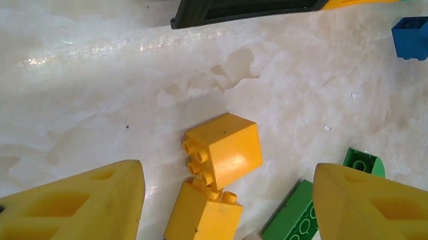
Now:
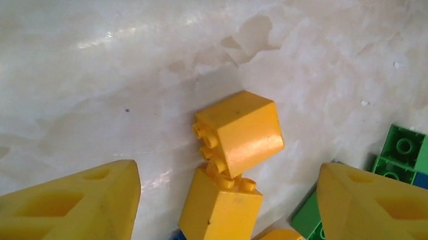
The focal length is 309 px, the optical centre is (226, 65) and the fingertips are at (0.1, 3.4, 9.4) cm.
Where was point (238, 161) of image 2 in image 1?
[224, 175]
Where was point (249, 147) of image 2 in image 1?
[233, 162]
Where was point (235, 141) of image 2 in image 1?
[223, 156]
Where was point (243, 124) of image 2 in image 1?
[230, 142]
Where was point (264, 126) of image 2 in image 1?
[248, 144]
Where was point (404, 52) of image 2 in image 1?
[360, 85]
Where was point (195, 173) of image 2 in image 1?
[182, 187]
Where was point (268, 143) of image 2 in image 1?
[250, 159]
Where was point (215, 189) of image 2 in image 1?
[203, 200]
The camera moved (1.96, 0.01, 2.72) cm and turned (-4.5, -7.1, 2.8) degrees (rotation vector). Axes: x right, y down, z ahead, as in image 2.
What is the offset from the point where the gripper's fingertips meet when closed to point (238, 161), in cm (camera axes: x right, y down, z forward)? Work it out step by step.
Match in image 1: (224, 175)
Lens distortion: small
With the camera's turn undone = (224, 175) rotated by (4.5, 7.1, -2.8) degrees = (267, 148)
Disparity in x = 267 - 238 = 29 px
Pixels from centre = 267 - 226 = 41 px
Depth = (focal length × move right - pixels from centre × move ahead) / disparity = (309 × 1.96 - 41 × 2.72) / 29 = (605.64 - 111.52) / 29 = 494.12 / 29 = 17.0 cm
Right of the camera = (x - centre x) × depth / focal length = (238 - 226) × 17.0 / 309 = 0.7 cm
Down from the camera = (y - centre y) × depth / focal length = (161 - 65) × 17.0 / 309 = 5.3 cm
Offset = (right, down, depth) - fingertips = (0.7, 5.3, 17.0) - (0.1, 3.4, 9.4) = (0.6, 1.9, 7.6) cm
Between the fingers? no
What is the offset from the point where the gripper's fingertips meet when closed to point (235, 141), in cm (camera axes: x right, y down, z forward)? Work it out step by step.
Match in image 1: (223, 156)
Lens distortion: small
With the camera's turn undone = (223, 156) rotated by (4.5, 7.1, -2.8) degrees = (265, 130)
Disparity in x = 265 - 235 = 30 px
Pixels from centre = 265 - 226 = 39 px
Depth = (focal length × move right - pixels from centre × move ahead) / disparity = (309 × 1.96 - 39 × 2.72) / 30 = (605.64 - 106.08) / 30 = 499.56 / 30 = 16.7 cm
Right of the camera = (x - centre x) × depth / focal length = (235 - 226) × 16.7 / 309 = 0.5 cm
Down from the camera = (y - centre y) × depth / focal length = (141 - 65) × 16.7 / 309 = 4.1 cm
Offset = (right, down, depth) - fingertips = (0.5, 4.1, 16.7) - (0.1, 3.4, 9.4) = (0.4, 0.7, 7.3) cm
Between the fingers? no
